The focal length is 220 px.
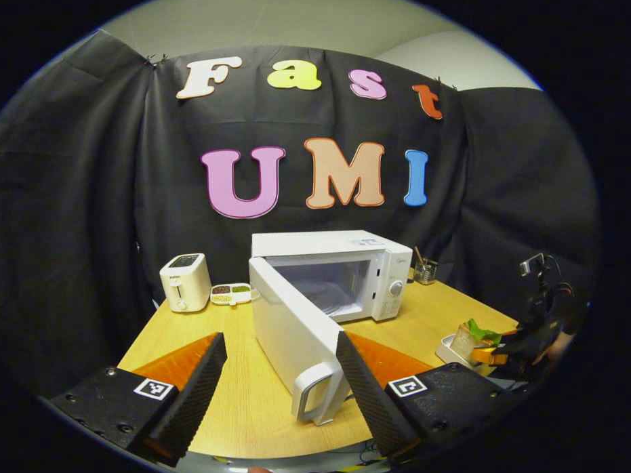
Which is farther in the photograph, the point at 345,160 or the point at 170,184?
the point at 345,160

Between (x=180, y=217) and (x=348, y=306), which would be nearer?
(x=348, y=306)

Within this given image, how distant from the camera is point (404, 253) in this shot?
1.683ft

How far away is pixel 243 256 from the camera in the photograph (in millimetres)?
802

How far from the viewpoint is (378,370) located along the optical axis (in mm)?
92

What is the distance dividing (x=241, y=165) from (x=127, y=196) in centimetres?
47.2

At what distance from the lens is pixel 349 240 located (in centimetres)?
60.3

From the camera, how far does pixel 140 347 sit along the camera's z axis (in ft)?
1.058

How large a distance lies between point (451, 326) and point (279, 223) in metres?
0.724

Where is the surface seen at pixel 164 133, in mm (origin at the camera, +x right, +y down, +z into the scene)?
(-568, -479, 606)

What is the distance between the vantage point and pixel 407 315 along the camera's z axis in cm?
59.2

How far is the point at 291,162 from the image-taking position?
76.6 cm

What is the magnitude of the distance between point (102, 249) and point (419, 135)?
1453 millimetres

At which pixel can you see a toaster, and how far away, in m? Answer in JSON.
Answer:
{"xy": [183, 283], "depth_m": 0.515}

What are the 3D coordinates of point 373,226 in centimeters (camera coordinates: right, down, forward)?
(24.9, -4.8, 91.0)

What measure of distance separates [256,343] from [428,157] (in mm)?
1126

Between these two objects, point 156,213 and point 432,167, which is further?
point 432,167

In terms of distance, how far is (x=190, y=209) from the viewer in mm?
709
